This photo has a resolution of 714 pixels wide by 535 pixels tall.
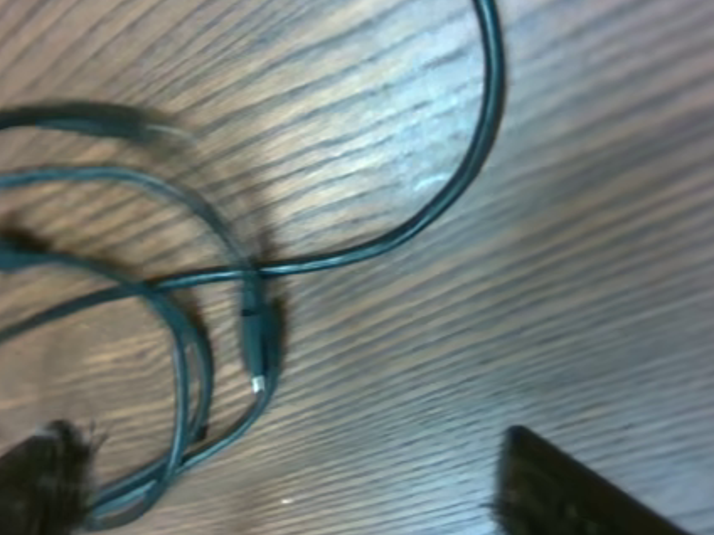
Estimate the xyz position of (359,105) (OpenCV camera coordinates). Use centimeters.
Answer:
(0.0, -4.7, 15.6)

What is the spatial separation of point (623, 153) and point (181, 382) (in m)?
0.156

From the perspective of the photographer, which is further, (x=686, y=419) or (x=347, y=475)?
(x=347, y=475)

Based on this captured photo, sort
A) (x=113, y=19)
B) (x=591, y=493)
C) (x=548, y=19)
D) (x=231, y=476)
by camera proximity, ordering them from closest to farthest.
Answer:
(x=591, y=493)
(x=548, y=19)
(x=113, y=19)
(x=231, y=476)

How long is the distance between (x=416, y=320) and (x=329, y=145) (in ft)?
0.191

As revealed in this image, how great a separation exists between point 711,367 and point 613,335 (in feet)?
0.079

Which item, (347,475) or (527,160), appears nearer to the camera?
(527,160)

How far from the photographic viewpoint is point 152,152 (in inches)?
6.88

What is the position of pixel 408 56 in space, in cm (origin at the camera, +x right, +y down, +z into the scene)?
(1.4, -5.8, 15.0)

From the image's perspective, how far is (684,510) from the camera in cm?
16.2

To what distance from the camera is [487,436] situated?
170mm

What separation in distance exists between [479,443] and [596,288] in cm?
5.8

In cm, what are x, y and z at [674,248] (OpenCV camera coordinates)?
(8.0, -0.5, 14.7)

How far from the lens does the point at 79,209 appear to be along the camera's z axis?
186 mm

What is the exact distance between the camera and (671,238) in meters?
0.147

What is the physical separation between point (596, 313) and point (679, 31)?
0.237 feet

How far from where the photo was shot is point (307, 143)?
16.2 centimetres

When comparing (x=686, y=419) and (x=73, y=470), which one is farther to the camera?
(x=686, y=419)

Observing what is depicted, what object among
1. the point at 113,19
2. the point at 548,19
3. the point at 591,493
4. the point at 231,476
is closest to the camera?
the point at 591,493

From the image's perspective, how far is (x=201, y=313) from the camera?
0.184 meters

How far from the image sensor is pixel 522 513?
91 millimetres

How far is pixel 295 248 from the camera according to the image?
6.73 inches

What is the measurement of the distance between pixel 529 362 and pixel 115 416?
0.151 m
